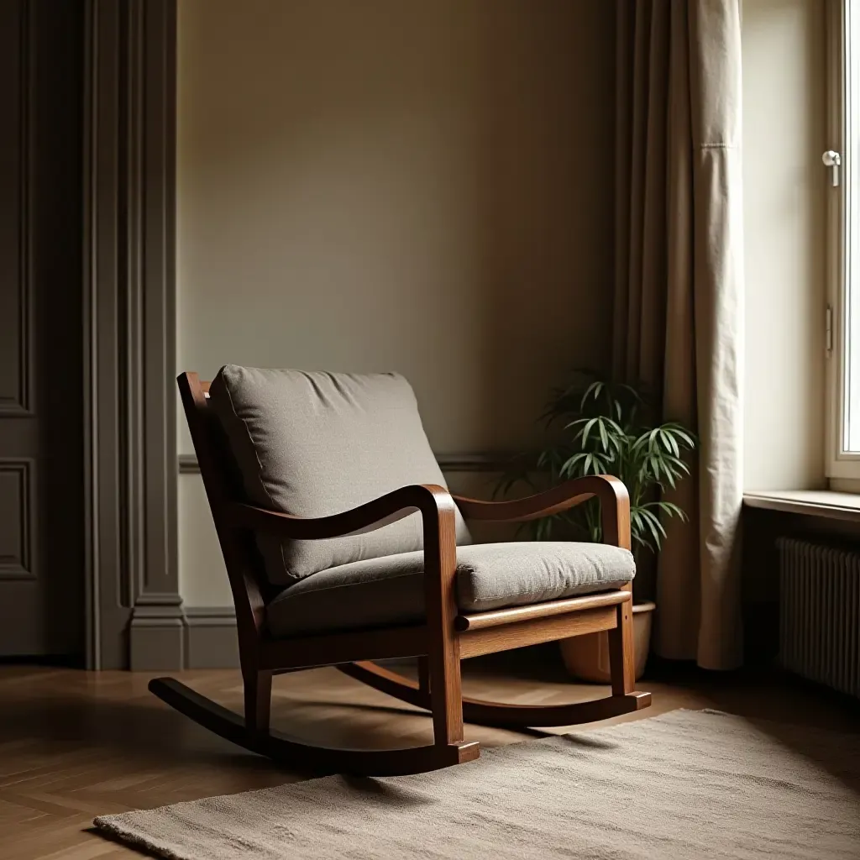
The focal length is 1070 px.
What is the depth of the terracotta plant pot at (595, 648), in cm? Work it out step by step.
Endpoints: (561, 655), (655, 607)
Real size ~ 29.2 cm
Apparent size = sqrt((655 - 561)**2 + (655 - 607)**2) = 106 px
Distance from the camera = focal length * real size / apparent size = 1070 * 29.2 / 106 = 294.8 cm
